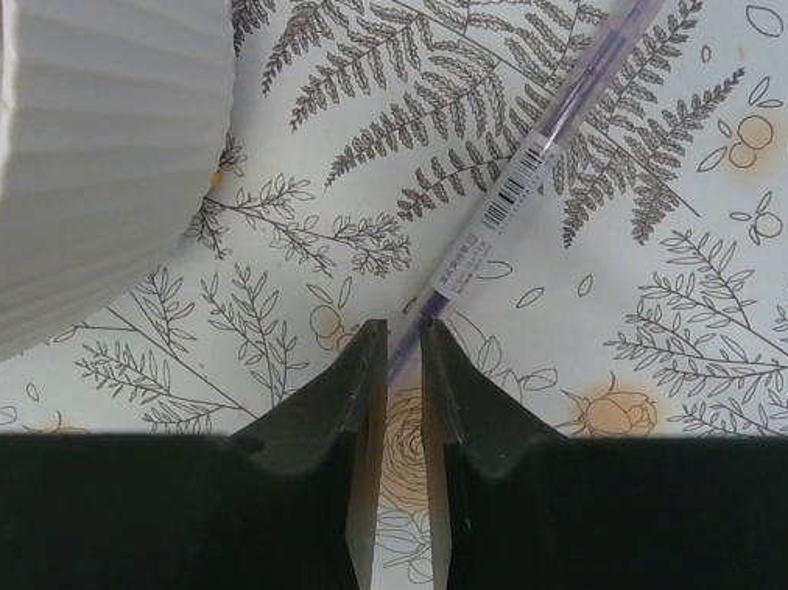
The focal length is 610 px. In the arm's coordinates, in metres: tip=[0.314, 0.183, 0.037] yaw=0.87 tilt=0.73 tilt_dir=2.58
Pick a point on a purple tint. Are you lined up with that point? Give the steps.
Purple tint: at (550, 139)
Where the gripper would land if it went straight down: (413, 311)
Gap right in the image ≈ 0.034 m
Gap up in the image ≈ 0.046 m
Image right, in the arm's axes = (cos(yaw), sin(yaw)) = (cos(0.87), sin(0.87)) = (0.645, 0.764)
Image up, in the arm's axes = (-sin(yaw), cos(yaw)) = (-0.764, 0.645)
Move = gap right × image right + gap up × image up = 0.034 × (0.645, 0.764) + 0.046 × (-0.764, 0.645) = (-0.013, 0.056) m
New position = tip + move = (0.314, 0.183) + (-0.013, 0.056) = (0.301, 0.239) m
Length of the move = √((-0.013)² + 0.056²) = 0.057 m
Lined up (within 0.02 m)? 0.057 ≥ 0.02, so no
